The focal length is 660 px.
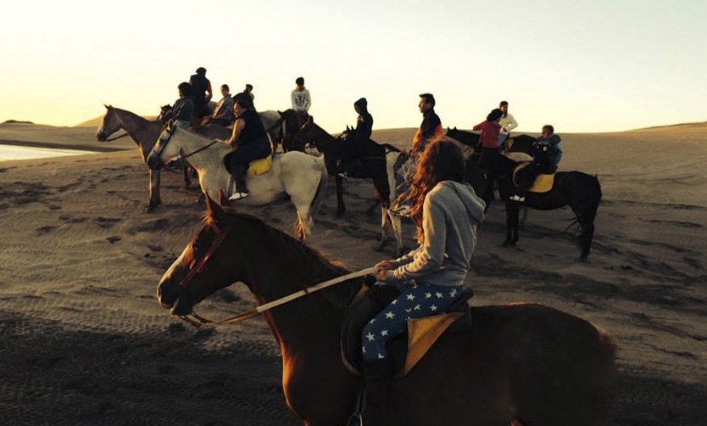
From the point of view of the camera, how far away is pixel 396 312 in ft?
14.1

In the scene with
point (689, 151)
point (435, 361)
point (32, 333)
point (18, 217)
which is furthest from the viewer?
point (689, 151)

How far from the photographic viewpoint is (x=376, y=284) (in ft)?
15.0

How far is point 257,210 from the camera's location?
55.0 feet

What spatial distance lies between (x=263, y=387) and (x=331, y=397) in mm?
3234

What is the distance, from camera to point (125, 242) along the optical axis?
14078 mm

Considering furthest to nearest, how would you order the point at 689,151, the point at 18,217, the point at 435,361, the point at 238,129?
the point at 689,151, the point at 18,217, the point at 238,129, the point at 435,361

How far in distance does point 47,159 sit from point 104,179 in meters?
7.10

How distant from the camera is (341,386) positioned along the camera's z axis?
4.39 meters

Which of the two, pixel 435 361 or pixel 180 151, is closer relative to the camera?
pixel 435 361

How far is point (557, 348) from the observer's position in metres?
4.18

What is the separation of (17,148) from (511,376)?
42187mm

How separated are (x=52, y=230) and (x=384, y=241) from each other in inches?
293

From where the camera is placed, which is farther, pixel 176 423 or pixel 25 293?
pixel 25 293

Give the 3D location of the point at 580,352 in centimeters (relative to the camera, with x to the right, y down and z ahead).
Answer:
(144, 89, 418)

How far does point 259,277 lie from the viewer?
15.1 ft

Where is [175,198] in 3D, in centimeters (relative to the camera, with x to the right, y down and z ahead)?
(-474, -39, 1747)

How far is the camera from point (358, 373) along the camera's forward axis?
14.3 ft

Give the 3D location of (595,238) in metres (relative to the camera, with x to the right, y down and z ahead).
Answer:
(6.10, 0.65, 16.56)

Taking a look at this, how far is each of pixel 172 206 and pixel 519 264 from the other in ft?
28.3

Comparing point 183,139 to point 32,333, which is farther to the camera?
point 183,139

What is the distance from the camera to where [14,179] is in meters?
19.2

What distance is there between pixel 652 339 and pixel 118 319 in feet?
26.0
